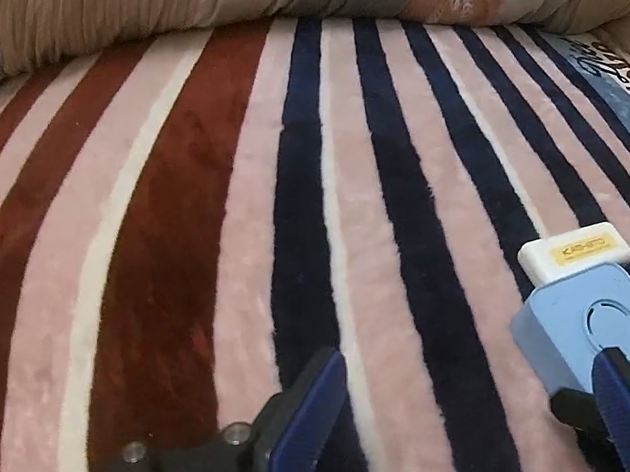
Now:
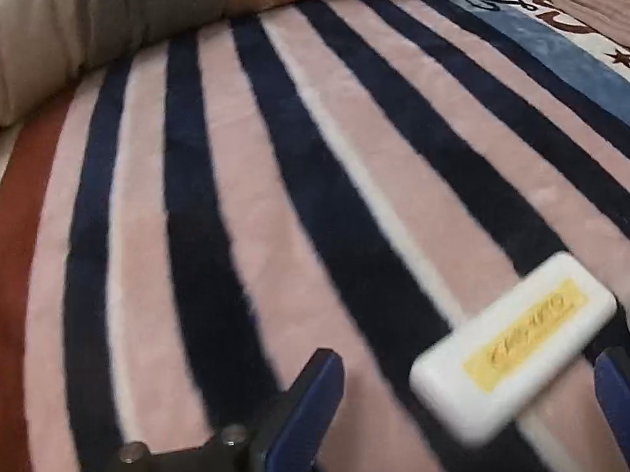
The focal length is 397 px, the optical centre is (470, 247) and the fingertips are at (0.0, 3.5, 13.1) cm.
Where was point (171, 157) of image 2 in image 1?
[368, 101]
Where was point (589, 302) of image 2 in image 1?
[616, 247]
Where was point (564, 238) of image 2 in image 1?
[609, 219]
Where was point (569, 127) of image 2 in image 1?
[629, 167]
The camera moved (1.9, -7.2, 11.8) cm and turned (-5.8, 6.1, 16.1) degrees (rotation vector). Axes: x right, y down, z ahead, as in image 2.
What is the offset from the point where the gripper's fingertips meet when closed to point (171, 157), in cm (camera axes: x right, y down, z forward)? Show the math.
Match in image 1: (368, 101)
Lens distortion: too large to triangulate
Depth by eye ≈ 17.9 cm
Right of the camera ≈ -17.5 cm
Down from the camera ≈ -5.3 cm
Offset = (right, down, depth) − fingertips = (-17.5, -5.3, 17.9) − (0.0, 3.5, 13.1) = (-17.5, -8.8, 4.8) cm
Between the fingers? no
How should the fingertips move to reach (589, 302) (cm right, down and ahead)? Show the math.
Match in image 1: (616, 247)
Lens distortion: small
With the camera's turn undone = (616, 247) rotated by (5.8, -6.1, -16.1) degrees = (560, 174)
Parallax in y = 174 − 302 = -128 px
Pixels from centre = 174 − 247 = -73 px
Depth = (focal length × move down − pixels from centre × move ahead) / parallax = (397 × (-7.2) − (-73) × 11.8) / (-128) = (-2858.4 − (-861.4)) / (-128) = -1997 / (-128) = 15.6 cm
Right of the camera ≈ 4.9 cm
Down from the camera ≈ 2.3 cm
Offset = (right, down, depth) − fingertips = (4.9, 2.3, 15.6) − (0.0, 3.5, 13.1) = (4.9, -1.2, 2.5) cm
Between the fingers? no
